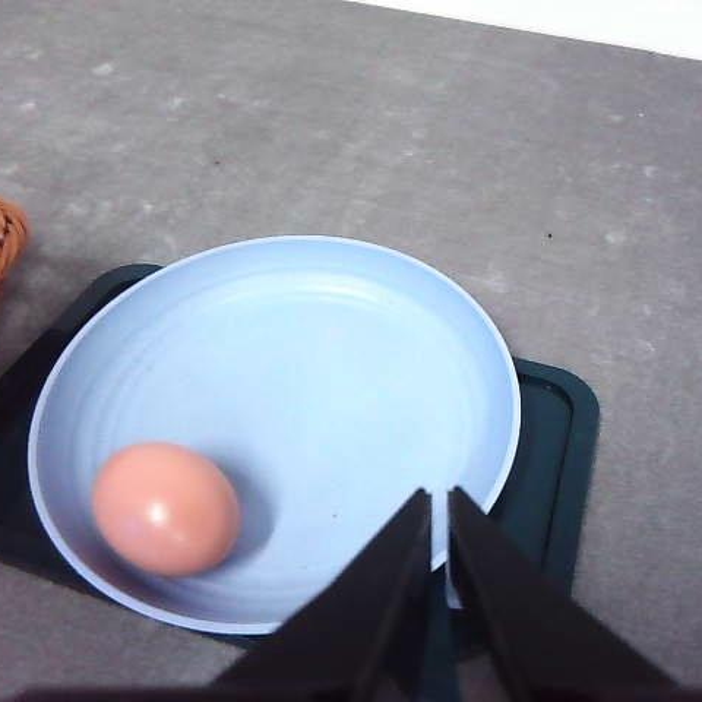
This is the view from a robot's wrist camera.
Depth check: which is nearer the camera, the egg or the black tray?

egg

How wide is the egg from the gripper's point of view? In cm, please. Just the number.

5

distance camera the light-blue plate
In cm, please. Just the number.

32

In the actual world, the black tray seen at (538, 508) is how far from the egg seen at (165, 508)? In cm, please. Just the number.

15

